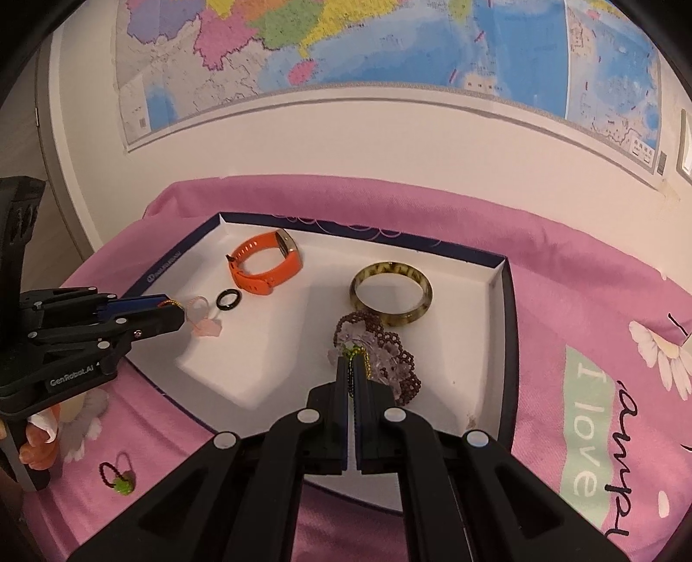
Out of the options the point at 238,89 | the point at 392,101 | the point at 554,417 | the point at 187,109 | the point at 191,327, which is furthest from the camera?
the point at 187,109

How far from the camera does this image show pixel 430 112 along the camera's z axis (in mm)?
207

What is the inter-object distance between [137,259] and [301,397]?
1.031ft

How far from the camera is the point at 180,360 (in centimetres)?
16.9

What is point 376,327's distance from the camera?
0.559 ft

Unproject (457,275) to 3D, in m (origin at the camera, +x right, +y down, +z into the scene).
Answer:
(0.093, -0.020, 0.210)

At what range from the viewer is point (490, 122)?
0.188m

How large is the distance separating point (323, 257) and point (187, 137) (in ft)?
1.153

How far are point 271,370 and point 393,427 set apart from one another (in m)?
0.112

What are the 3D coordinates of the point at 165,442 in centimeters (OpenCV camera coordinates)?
(-11.8, 9.3, 12.3)

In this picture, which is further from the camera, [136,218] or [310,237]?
[136,218]

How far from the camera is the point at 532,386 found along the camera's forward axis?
13.9cm

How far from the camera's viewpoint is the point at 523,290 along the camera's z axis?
0.192m

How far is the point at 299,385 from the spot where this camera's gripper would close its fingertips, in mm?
44

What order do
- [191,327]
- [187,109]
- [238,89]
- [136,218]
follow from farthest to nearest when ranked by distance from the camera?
1. [136,218]
2. [187,109]
3. [238,89]
4. [191,327]

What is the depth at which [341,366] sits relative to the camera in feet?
0.366

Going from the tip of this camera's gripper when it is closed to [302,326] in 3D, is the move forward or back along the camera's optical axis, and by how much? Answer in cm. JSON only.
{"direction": "forward", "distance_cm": 5.8}

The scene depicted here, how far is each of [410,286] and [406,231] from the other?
0.096 meters

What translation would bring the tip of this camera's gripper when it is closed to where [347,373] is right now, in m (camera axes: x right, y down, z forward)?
(-0.001, -0.006, -0.023)

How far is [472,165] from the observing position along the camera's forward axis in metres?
0.227

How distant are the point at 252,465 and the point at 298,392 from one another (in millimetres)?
91

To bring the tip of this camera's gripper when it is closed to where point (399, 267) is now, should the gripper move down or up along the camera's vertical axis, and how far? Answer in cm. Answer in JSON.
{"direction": "up", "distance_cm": 6.3}

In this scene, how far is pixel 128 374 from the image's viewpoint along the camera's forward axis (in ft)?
0.518

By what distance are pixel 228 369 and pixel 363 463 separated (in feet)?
0.433

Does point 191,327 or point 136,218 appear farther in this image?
point 136,218

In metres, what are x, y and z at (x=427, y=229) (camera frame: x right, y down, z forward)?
(0.086, -0.074, 0.268)

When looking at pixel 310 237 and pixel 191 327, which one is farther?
pixel 310 237
